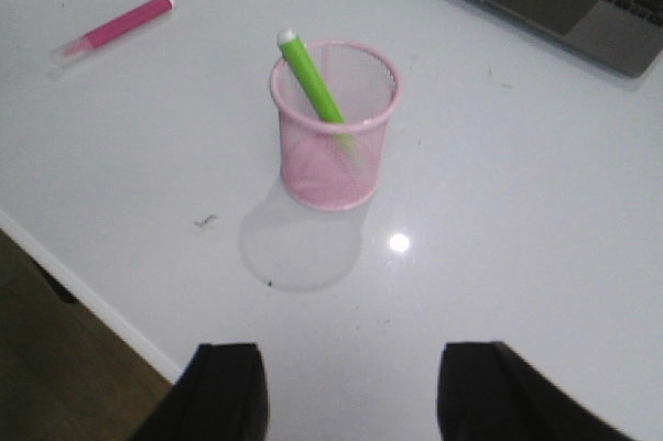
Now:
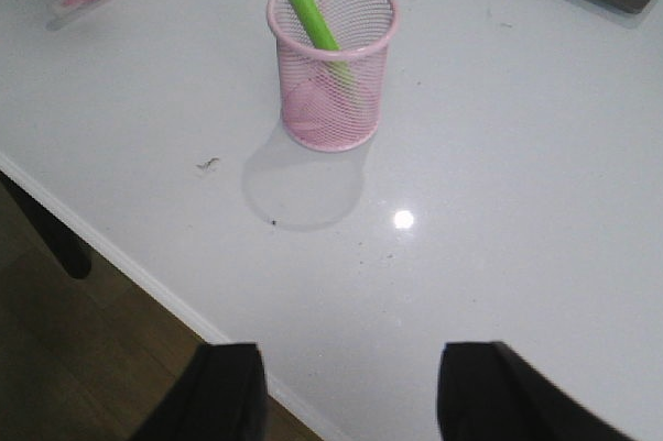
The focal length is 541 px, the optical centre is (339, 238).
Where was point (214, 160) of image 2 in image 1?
[211, 217]
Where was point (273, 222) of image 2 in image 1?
[269, 283]
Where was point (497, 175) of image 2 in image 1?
[495, 240]
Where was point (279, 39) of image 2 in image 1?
[282, 110]
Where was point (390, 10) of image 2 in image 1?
[392, 81]
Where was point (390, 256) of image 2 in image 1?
[386, 323]
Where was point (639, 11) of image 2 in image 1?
[639, 75]
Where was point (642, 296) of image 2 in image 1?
[639, 373]
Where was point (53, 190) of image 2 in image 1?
[48, 244]
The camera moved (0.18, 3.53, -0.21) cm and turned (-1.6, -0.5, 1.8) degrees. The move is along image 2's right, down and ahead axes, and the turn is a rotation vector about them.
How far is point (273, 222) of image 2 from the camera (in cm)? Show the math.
Same point in image 1: (269, 283)
Lens distortion: small
Without the rotation = (269, 283) rotated by (1.6, 0.5, -1.8) degrees = (275, 270)
Disparity in y = 270 - 222 = 48 px
Pixels from centre = 270 - 238 = 32 px
Depth = (focal length · move down - pixels from centre · move ahead) / disparity = (541 · 3.53 - 32 · (-0.21)) / 48 = (1909.73 - (-6.72)) / 48 = 1916.45 / 48 = 39.9 cm
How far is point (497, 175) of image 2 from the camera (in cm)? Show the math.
Same point in image 1: (495, 240)
Lens distortion: small
Without the rotation = (495, 240) rotated by (1.6, 0.5, -1.8) degrees = (500, 220)
Disparity in y = 220 - 175 = 45 px
Pixels from centre = 220 - 238 = -18 px
Depth = (focal length · move down - pixels from centre · move ahead) / disparity = (541 · 3.53 - (-18) · (-0.21)) / 45 = (1909.73 - 3.78) / 45 = 1905.95 / 45 = 42.4 cm
